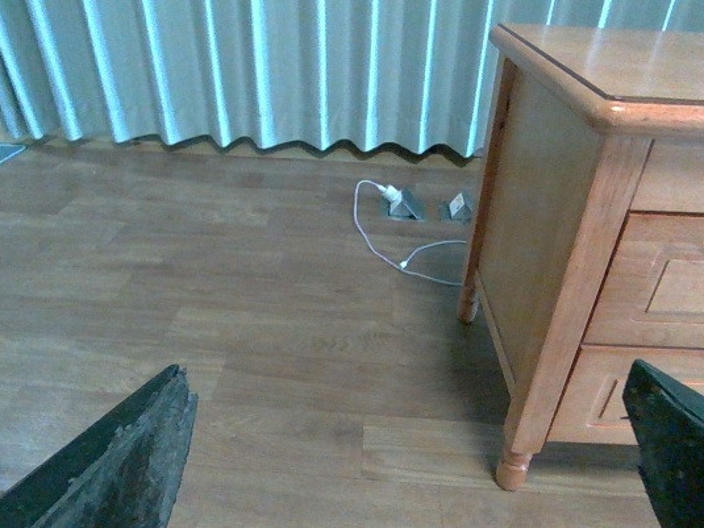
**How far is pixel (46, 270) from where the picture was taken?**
111 cm

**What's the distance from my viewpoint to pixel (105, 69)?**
157 cm

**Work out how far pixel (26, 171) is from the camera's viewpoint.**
156 cm

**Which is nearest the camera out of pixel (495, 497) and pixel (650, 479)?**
pixel (650, 479)

